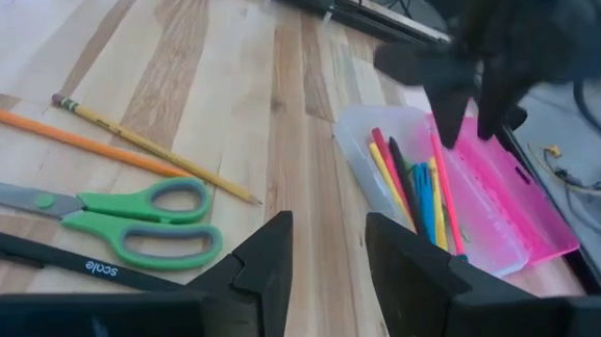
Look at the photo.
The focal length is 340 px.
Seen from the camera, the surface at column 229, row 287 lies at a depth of 6.0 cm.
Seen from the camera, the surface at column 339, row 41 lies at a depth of 56.0 cm.
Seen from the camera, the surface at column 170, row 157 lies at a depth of 28.2 cm.
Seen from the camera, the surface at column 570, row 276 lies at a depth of 40.9 cm.
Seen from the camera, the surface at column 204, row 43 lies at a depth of 40.8 cm.
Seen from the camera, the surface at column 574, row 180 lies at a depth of 262.0 cm.
